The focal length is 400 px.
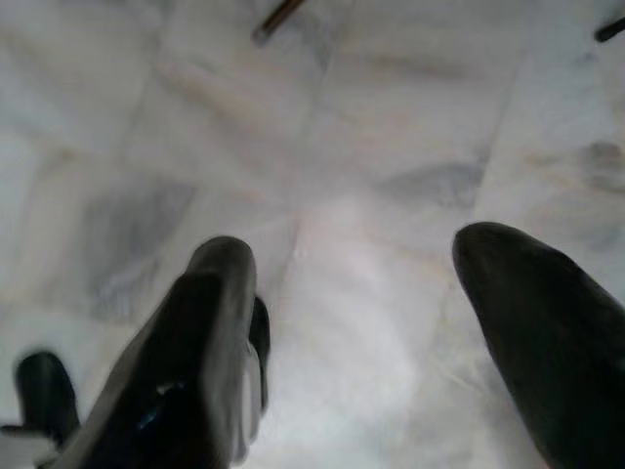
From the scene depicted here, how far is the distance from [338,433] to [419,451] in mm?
135

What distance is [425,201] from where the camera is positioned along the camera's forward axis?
0.657 meters

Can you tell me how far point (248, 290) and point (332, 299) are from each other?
1.822 ft

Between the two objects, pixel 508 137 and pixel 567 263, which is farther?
pixel 508 137

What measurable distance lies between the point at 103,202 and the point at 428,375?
0.590m

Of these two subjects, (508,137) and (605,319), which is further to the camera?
(508,137)

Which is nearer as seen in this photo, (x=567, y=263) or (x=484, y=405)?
(x=567, y=263)

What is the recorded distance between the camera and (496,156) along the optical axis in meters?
0.681

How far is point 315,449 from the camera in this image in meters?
0.619

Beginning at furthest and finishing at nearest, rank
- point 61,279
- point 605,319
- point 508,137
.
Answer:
1. point 508,137
2. point 61,279
3. point 605,319

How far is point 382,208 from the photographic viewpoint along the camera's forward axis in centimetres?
65.1

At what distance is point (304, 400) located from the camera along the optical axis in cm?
62.4

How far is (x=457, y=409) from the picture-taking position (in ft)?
2.087

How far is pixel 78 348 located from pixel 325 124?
20.66 inches

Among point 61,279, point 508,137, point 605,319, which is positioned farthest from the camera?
point 508,137

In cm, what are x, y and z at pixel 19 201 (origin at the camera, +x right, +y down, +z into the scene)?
(-46.3, -4.5, 62.1)

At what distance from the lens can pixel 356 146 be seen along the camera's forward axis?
658 millimetres

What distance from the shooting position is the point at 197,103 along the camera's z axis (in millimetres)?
649

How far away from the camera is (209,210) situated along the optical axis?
2.083 feet

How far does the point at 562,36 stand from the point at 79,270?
3.274ft

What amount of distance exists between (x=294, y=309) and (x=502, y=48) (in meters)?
0.635

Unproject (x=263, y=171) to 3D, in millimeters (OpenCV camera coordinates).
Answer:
(-81, -95, 644)

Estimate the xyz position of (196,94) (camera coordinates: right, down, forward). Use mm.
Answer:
(-191, -224, 650)
